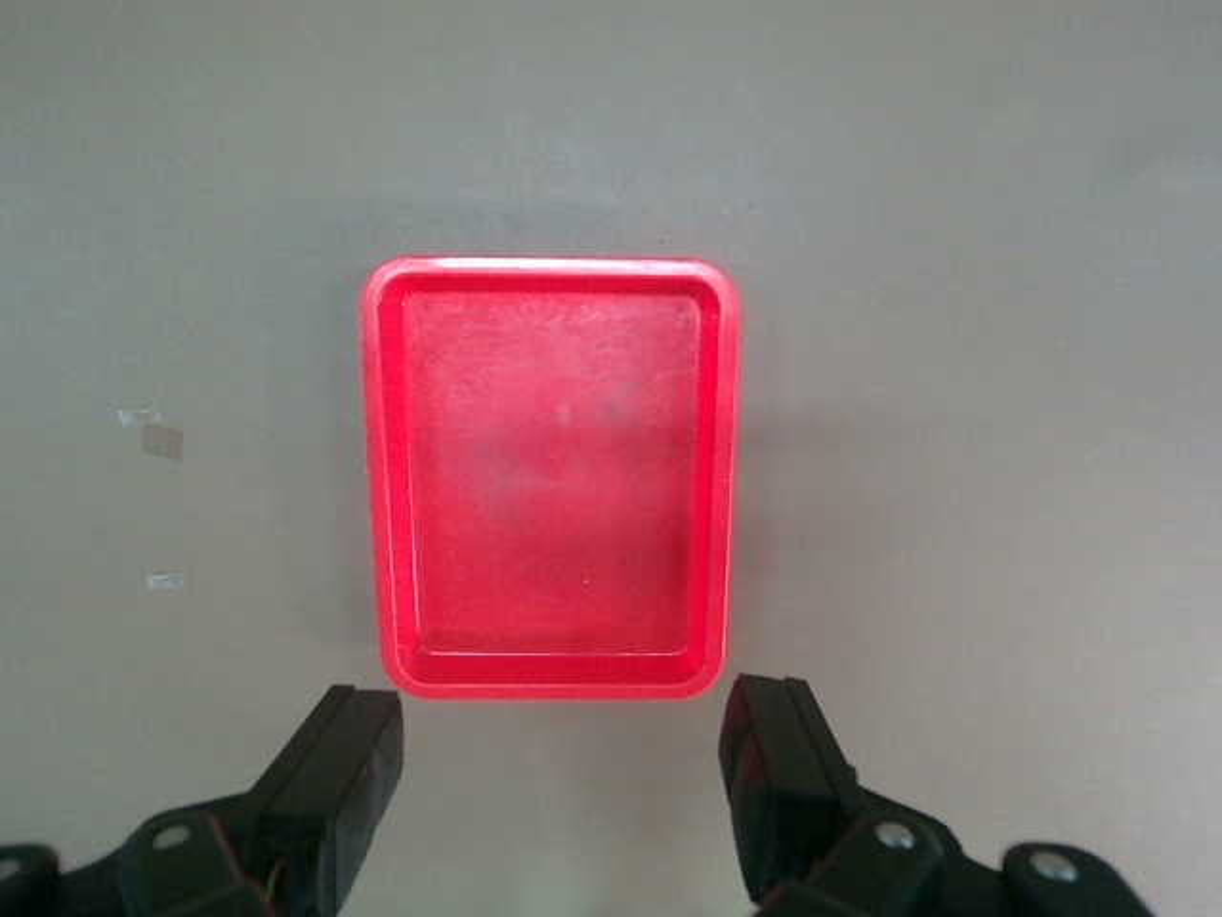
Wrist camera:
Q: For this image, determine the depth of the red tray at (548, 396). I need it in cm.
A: 55.3
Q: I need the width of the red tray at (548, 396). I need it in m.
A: 0.261
